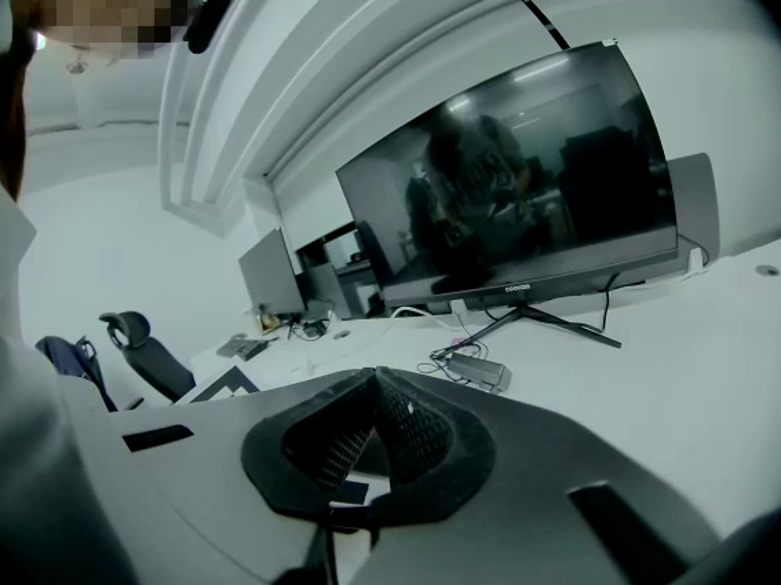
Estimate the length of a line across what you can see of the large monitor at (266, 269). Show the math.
Physical size ≈ 35.1 cm
Opposite edges: (258, 243), (281, 313)
Apparent size = √((281 − 258)² + (313 − 243)²) = 74 px
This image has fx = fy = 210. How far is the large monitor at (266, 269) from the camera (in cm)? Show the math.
Distance = focal length × physical size / apparent size = 210 × 35.1 / 74 = 99.6 cm
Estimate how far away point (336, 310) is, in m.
0.85
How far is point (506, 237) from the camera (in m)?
0.31
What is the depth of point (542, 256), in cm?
28.8
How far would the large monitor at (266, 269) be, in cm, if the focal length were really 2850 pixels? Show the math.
Distance = focal length × physical size / apparent size = 2850 × 35.1 / 74 = 1351.8 cm
